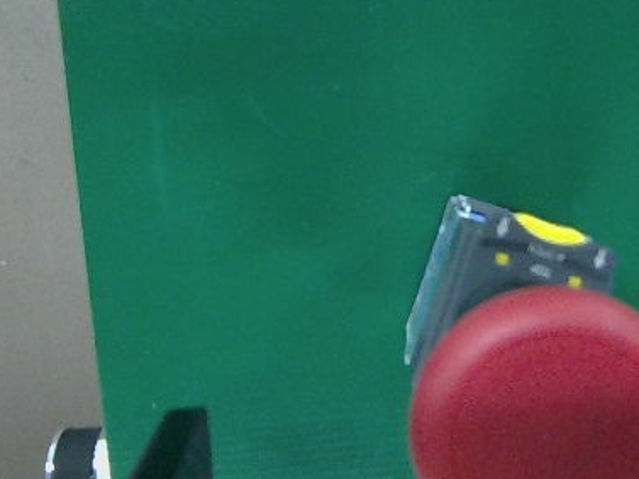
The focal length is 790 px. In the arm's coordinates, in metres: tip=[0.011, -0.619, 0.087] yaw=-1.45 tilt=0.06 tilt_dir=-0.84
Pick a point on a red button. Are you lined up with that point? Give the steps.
Red button: at (553, 418)
Going straight down, the gripper lands at: (444, 420)
Offset right in the image ≈ 0.016 m
Offset up in the image ≈ 0.012 m
Image right, in the arm's axes = (cos(yaw), sin(yaw)) = (cos(-1.45), sin(-1.45)) = (0.121, -0.993)
Image up, in the arm's axes = (-sin(yaw), cos(yaw)) = (0.993, 0.121)
Move = offset right × image right + offset up × image up = 0.016 × (0.121, -0.993) + 0.012 × (0.993, 0.121) = (0.014, -0.014) m
New position = tip + move = (0.011, -0.619) + (0.014, -0.014) = (0.025, -0.633) m
Length of the move = √(0.014² + (-0.014)²) = 0.01980 m
Lined up (within 0.02 m)? 0.01980 < 0.02, so yes
